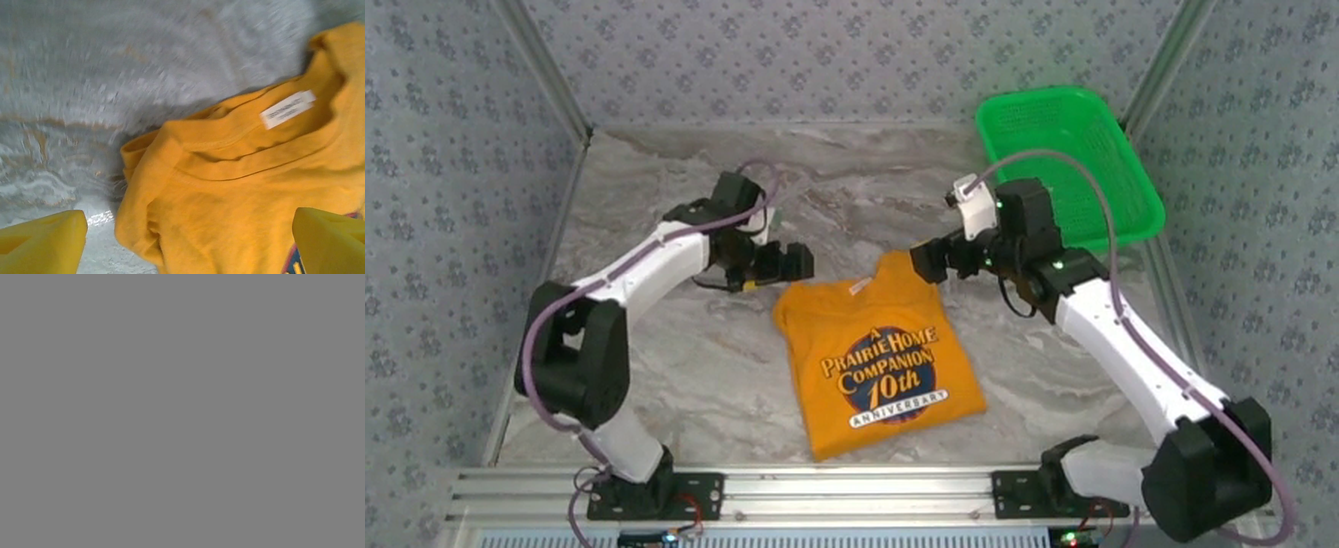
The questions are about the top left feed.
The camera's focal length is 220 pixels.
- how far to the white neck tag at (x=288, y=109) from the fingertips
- 5.6 in
